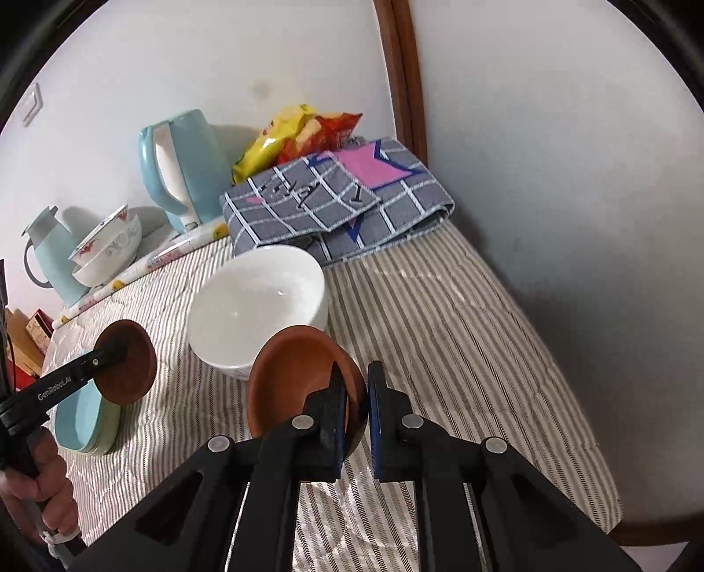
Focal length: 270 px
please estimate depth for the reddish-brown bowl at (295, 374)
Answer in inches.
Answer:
Its depth is about 5.3 inches.
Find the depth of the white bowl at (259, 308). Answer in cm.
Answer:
Close to 24.0 centimeters.
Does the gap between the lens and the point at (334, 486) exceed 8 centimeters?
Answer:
Yes.
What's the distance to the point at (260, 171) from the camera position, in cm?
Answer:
Maybe 40.7 centimeters.
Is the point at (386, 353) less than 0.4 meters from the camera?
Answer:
Yes.
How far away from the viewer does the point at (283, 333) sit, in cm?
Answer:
The camera is 12.8 centimeters from the point at (283, 333).
